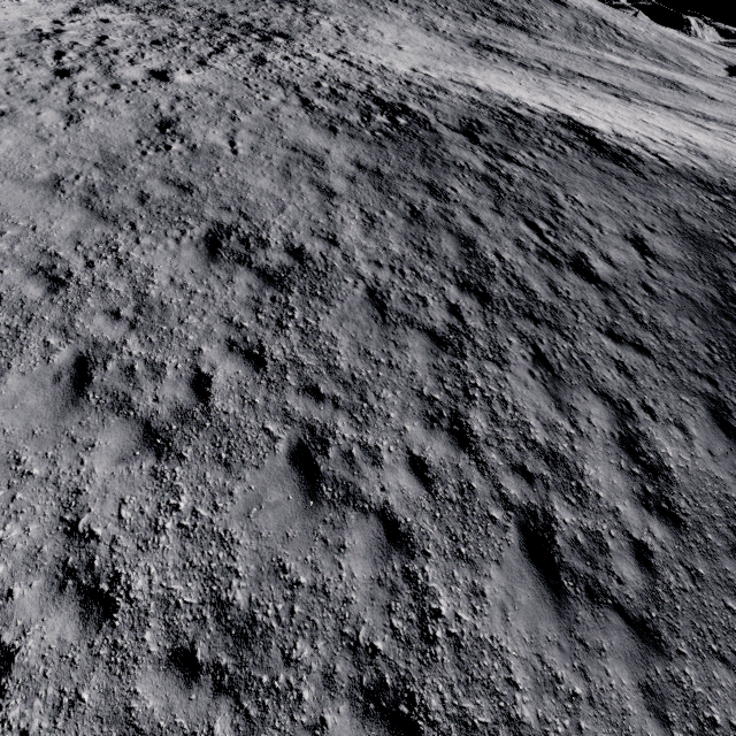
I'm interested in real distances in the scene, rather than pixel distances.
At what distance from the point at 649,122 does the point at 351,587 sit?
29967 millimetres

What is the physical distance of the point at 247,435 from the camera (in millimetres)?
6230

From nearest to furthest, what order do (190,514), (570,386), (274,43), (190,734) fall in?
(190,734), (190,514), (570,386), (274,43)

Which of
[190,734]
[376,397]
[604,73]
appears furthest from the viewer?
[604,73]

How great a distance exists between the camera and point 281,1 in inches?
1248

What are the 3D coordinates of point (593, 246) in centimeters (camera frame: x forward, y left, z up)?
(1143, -702, 377)

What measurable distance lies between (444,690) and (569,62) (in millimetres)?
48980

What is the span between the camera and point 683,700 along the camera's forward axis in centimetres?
528

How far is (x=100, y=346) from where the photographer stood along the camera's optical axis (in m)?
6.59

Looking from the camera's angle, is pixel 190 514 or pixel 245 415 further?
pixel 245 415

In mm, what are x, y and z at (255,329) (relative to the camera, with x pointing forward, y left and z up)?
(7469, 2276, 782)

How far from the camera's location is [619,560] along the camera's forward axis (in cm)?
622

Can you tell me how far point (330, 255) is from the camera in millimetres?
9211

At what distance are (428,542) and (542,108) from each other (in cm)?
2374

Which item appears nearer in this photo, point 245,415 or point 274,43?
point 245,415

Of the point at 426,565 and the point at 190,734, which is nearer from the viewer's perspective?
the point at 190,734

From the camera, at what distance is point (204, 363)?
682cm

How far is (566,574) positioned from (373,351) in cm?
513

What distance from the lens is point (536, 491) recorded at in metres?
6.64

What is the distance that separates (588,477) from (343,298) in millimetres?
6170

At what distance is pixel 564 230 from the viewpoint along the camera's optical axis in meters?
11.7

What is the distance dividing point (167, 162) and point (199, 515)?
9829 mm

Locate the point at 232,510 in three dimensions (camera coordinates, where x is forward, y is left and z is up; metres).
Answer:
(5.56, 2.04, -2.15)
